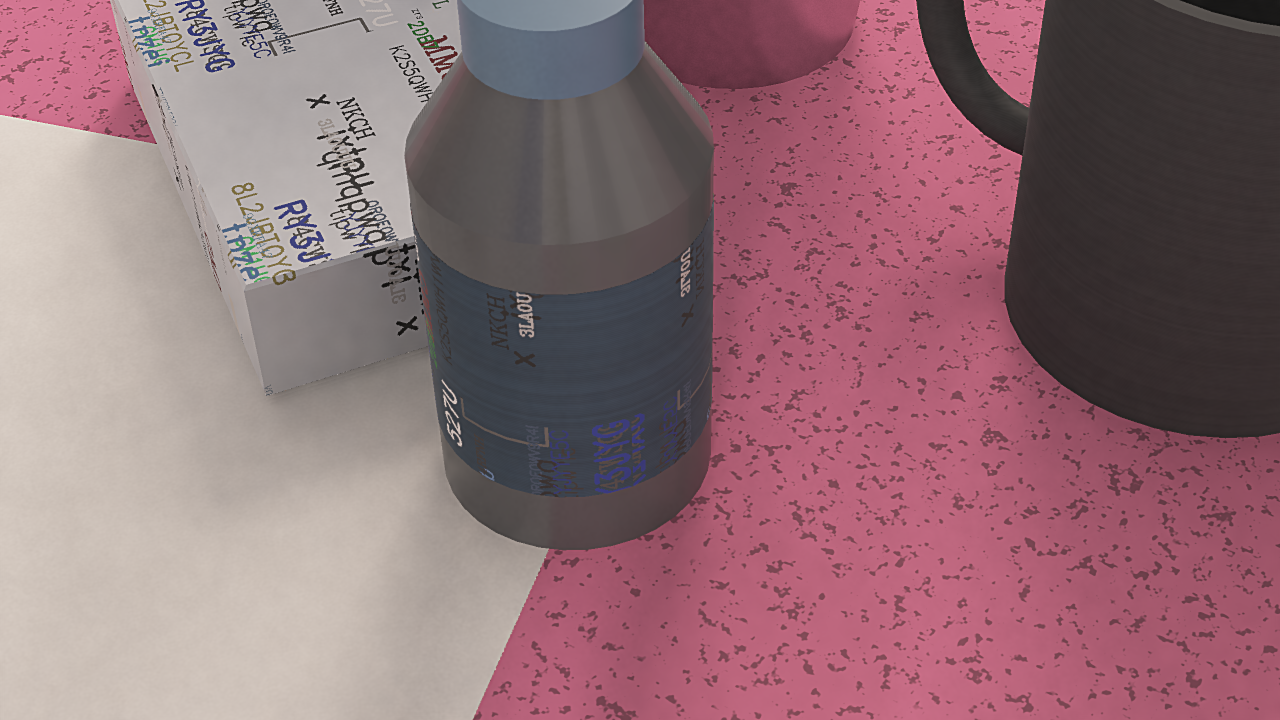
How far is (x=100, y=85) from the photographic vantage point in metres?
0.480

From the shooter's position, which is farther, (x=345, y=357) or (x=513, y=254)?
(x=345, y=357)

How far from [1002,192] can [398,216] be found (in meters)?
0.140

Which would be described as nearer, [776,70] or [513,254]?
[513,254]

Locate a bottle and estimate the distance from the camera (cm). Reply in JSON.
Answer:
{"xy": [566, 272], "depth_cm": 32.1}

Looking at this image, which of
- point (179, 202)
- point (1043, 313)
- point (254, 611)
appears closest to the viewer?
point (254, 611)

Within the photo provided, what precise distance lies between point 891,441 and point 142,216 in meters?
0.178

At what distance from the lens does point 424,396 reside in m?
0.400

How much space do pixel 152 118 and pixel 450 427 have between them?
13.5 cm

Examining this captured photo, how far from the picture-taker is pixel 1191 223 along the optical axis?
0.354 metres

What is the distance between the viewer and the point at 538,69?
307 mm

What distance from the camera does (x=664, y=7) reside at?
459 mm

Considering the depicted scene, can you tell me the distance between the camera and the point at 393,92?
0.424m

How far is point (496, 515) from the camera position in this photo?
36.9 centimetres

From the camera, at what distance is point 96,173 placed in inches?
17.89

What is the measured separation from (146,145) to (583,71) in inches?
7.36

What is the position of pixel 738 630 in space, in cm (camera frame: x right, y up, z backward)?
(1.8, -4.9, -35.6)

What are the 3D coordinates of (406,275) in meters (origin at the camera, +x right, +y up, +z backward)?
(-0.047, 0.017, -0.394)
